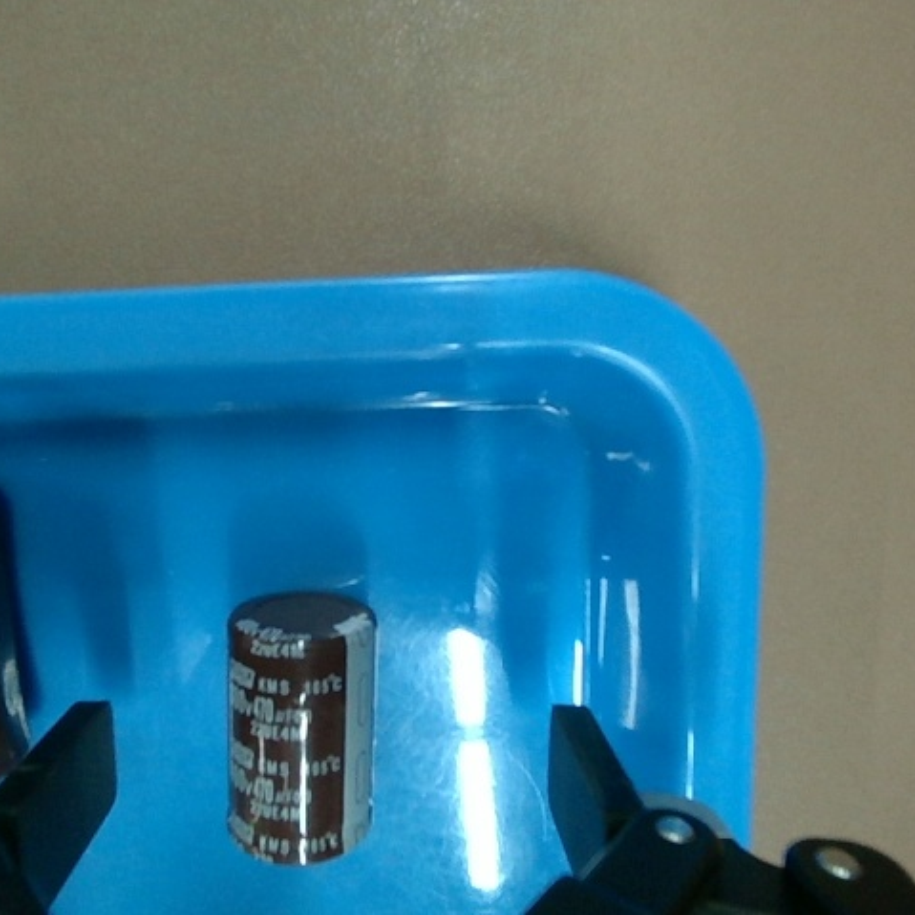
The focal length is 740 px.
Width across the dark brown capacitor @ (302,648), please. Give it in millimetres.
28 millimetres wide.
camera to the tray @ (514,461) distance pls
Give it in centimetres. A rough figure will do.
Estimated at 16 centimetres.
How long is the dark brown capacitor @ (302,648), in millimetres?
My estimate is 53 millimetres.
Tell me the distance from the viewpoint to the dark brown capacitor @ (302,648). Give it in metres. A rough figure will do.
The camera is 0.14 metres from the dark brown capacitor @ (302,648).
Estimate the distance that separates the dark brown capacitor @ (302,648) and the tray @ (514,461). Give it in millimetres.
It's about 60 millimetres.
